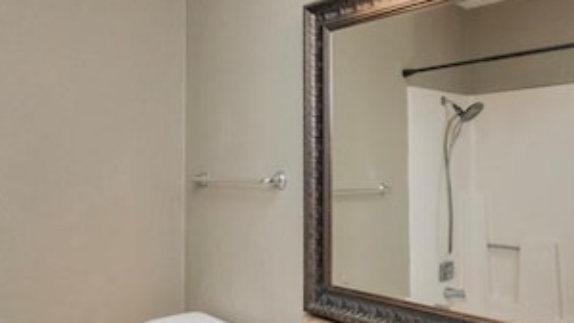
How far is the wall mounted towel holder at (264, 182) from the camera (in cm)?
179.0
